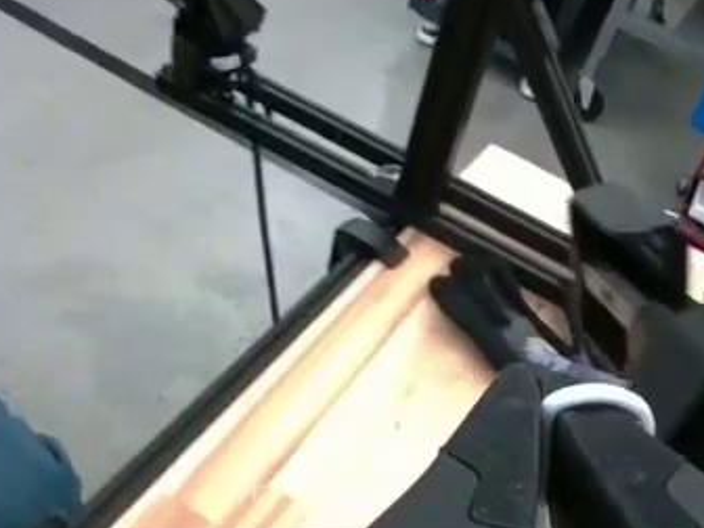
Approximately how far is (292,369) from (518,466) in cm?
41.6

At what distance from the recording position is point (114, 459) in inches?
47.97

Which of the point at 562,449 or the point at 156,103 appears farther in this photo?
the point at 156,103

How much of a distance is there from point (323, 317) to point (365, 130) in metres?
0.228

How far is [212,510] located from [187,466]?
1.26 inches

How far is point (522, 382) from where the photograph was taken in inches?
3.76

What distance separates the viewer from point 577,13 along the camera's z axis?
2.466 metres

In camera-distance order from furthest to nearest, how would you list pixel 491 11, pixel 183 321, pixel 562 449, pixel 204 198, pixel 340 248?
1. pixel 204 198
2. pixel 183 321
3. pixel 340 248
4. pixel 491 11
5. pixel 562 449

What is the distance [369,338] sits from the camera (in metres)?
0.509

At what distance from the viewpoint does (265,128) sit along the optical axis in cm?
64.8

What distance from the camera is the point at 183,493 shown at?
1.332 feet

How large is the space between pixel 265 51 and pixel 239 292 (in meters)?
1.033

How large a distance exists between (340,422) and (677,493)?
0.403 m

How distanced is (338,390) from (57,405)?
961 mm

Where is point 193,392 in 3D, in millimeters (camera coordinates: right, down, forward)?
(-288, 242, 1334)

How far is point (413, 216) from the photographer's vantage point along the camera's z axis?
0.597 meters

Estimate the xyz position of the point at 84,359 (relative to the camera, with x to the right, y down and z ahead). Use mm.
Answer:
(-485, 178, 1357)

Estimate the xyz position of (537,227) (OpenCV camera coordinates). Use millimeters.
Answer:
(170, -34, 607)

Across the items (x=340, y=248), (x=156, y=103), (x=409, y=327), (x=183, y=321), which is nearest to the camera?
(x=409, y=327)

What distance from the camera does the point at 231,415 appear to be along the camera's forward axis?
447mm

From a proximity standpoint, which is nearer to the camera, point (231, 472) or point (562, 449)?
point (562, 449)

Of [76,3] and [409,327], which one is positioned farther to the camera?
[76,3]

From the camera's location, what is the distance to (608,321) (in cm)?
19.7
